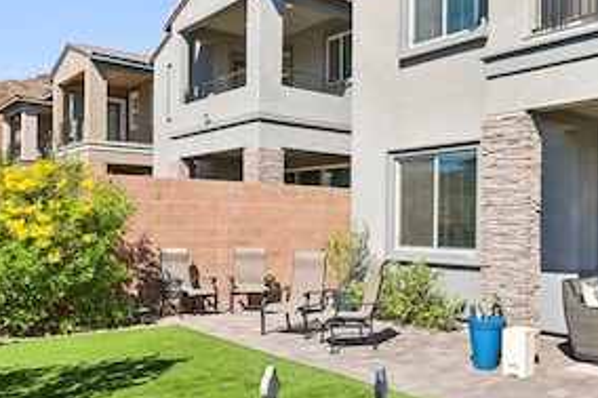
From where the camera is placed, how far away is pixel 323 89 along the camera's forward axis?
64.0 feet

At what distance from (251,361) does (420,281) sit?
4198 millimetres

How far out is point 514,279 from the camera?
920 centimetres

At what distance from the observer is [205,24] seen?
20434mm

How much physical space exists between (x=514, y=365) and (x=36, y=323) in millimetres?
8742

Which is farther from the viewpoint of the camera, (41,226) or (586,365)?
(41,226)

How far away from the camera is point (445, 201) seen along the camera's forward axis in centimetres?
1213

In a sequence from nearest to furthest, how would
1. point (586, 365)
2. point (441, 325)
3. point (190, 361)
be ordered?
1. point (586, 365)
2. point (190, 361)
3. point (441, 325)

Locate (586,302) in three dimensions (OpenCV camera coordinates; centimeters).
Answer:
(414, 149, 810)

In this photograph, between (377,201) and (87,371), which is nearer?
(87,371)

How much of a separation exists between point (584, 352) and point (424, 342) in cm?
288

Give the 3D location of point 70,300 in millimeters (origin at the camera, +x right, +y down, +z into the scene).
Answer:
(-4095, 1929, 12545)

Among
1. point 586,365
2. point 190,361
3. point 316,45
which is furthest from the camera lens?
point 316,45

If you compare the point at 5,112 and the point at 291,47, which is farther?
the point at 5,112

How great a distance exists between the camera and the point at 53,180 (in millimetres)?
12433

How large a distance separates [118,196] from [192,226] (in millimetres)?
1934

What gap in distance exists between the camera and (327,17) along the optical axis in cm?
1868

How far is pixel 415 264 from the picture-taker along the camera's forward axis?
1223 centimetres

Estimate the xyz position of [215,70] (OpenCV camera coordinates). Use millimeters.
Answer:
(-2608, -4385, 22358)

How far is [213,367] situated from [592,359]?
5.35 m

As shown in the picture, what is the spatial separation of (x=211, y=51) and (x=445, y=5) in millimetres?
11635

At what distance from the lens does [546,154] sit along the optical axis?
10.4 m

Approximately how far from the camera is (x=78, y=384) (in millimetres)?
8351
